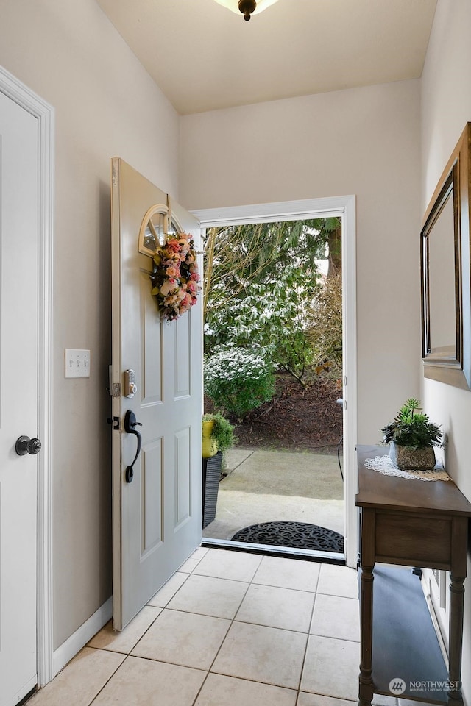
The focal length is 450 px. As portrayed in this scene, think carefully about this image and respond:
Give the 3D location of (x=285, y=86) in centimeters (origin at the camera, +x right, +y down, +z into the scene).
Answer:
(30, -159, 267)

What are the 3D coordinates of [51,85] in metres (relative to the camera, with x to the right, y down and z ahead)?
(-0.71, -1.03, 1.73)

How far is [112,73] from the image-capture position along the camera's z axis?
2191 millimetres

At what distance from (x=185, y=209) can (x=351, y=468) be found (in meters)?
1.89

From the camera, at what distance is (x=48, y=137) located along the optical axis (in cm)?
169

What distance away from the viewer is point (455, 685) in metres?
1.33

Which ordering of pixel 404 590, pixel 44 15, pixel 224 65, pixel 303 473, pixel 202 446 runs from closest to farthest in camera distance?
pixel 44 15, pixel 404 590, pixel 224 65, pixel 202 446, pixel 303 473

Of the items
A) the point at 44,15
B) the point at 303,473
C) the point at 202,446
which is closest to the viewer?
the point at 44,15

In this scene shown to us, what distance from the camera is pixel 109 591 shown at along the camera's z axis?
2.10m

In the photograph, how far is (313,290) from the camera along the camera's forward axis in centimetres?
582

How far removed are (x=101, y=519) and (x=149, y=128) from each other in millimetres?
2127

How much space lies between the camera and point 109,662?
1775 mm

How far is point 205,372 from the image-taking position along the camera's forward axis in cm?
497

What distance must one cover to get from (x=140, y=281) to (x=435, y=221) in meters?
1.36

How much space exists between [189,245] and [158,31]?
1045 millimetres

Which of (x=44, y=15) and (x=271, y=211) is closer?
(x=44, y=15)

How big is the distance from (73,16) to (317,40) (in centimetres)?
119

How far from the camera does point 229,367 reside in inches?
196

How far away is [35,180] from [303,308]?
14.9ft

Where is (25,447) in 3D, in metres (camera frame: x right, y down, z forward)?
(-0.73, 0.33, 1.56)

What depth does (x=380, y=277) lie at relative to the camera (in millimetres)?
2619

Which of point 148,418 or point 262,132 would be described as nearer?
point 148,418
